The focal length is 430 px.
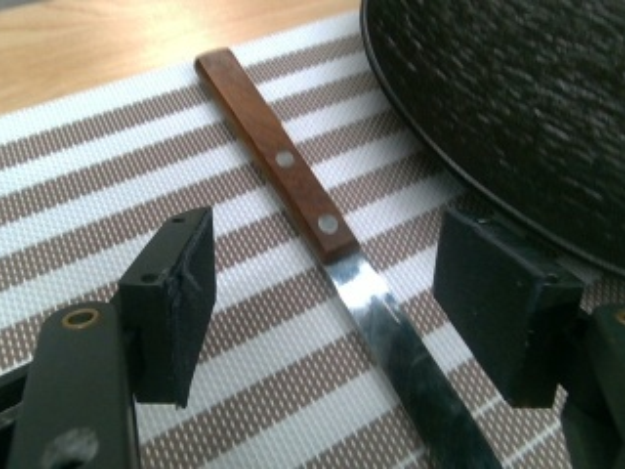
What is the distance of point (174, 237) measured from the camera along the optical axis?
0.270 feet

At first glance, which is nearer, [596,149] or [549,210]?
[549,210]

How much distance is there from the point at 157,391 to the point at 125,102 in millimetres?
125

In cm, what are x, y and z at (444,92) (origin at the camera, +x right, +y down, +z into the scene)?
(4.7, -5.1, 15.5)

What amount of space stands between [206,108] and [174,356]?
115 millimetres

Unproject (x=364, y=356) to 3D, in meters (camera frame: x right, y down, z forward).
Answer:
(0.014, 0.034, 0.120)

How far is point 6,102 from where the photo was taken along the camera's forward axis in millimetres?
181

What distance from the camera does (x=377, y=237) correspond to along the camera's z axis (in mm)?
140

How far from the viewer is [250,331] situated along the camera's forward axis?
0.119 metres

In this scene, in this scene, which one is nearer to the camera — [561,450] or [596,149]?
[561,450]

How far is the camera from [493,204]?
0.400 ft

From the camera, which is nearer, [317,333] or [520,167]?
[317,333]

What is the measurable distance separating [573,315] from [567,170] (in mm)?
95

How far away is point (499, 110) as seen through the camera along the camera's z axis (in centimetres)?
16.0

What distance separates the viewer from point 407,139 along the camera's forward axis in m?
0.163

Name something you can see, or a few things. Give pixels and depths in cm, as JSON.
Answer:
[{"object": "dark round plate", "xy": [553, 118], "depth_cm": 16.3}, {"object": "knife", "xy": [329, 239], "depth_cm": 12.6}, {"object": "striped placemat", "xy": [16, 235], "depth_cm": 12.5}]

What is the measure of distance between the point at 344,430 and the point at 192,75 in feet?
0.463

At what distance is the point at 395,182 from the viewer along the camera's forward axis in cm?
15.2
